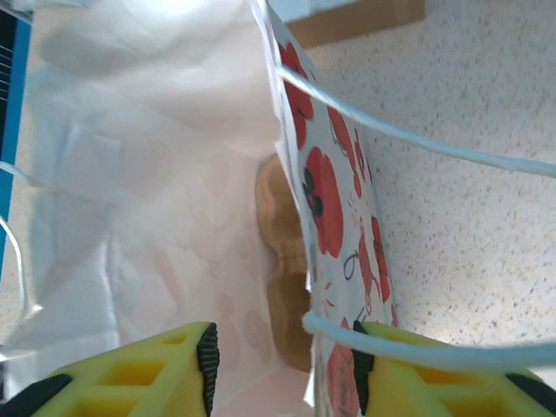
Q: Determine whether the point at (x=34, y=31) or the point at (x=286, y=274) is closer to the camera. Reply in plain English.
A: In this photo, of the point at (x=34, y=31) and the point at (x=286, y=274), the one closer to the camera is the point at (x=286, y=274).
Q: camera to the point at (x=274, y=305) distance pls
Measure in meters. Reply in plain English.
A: The z-distance from the camera to the point at (x=274, y=305) is 0.332 m.
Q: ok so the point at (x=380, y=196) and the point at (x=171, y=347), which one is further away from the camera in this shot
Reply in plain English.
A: Checking the point at (x=380, y=196) against the point at (x=171, y=347), the farther from the camera turns out to be the point at (x=380, y=196).
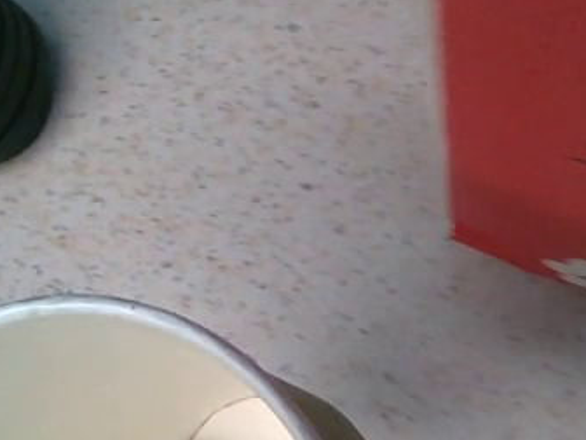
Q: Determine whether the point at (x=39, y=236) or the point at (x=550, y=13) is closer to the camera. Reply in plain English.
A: In this photo, of the point at (x=39, y=236) and the point at (x=550, y=13), the one closer to the camera is the point at (x=550, y=13).
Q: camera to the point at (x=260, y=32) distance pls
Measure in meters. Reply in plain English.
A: The z-distance from the camera to the point at (x=260, y=32) is 0.321 m.
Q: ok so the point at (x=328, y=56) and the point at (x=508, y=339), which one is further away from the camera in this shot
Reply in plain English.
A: Checking the point at (x=328, y=56) against the point at (x=508, y=339), the farther from the camera turns out to be the point at (x=328, y=56).
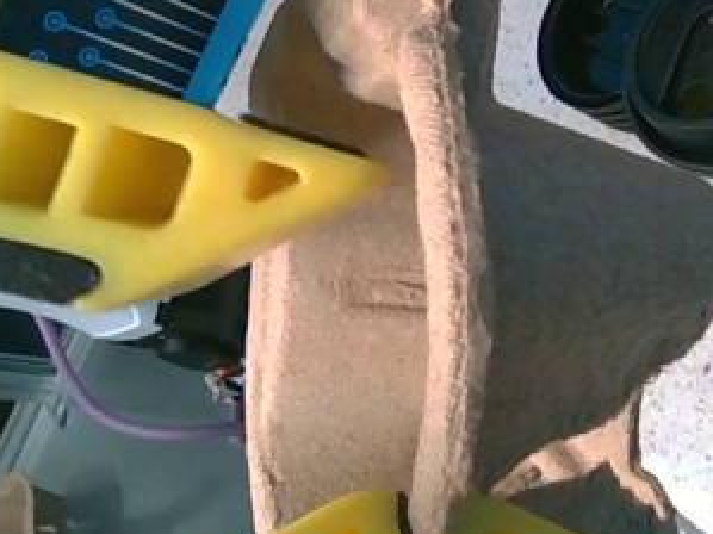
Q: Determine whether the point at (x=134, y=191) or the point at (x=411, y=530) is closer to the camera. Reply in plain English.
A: In this photo, of the point at (x=134, y=191) and the point at (x=411, y=530), the one closer to the camera is the point at (x=411, y=530).
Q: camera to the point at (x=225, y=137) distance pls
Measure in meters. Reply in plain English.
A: The z-distance from the camera to the point at (x=225, y=137) is 0.106 m.
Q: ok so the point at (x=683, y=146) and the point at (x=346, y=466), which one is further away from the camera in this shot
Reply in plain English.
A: Checking the point at (x=683, y=146) against the point at (x=346, y=466), the farther from the camera turns out to be the point at (x=683, y=146).
